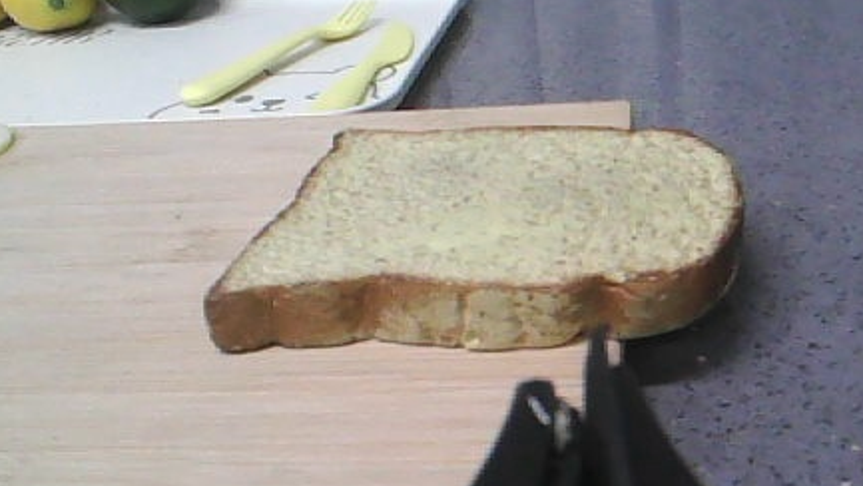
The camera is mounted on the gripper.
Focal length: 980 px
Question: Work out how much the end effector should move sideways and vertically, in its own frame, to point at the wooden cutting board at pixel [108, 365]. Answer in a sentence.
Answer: It's 4.9 inches to the left and 2.7 inches down.

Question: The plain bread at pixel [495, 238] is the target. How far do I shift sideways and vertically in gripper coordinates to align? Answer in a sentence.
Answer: To center the plain bread at pixel [495, 238] on the tool axis, the gripper moves 0.9 inches to the left and 1.6 inches down.

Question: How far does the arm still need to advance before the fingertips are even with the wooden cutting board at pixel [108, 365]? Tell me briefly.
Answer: Something like 5.2 inches.

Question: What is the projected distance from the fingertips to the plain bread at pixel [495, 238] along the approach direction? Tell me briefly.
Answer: Roughly 6.0 inches.

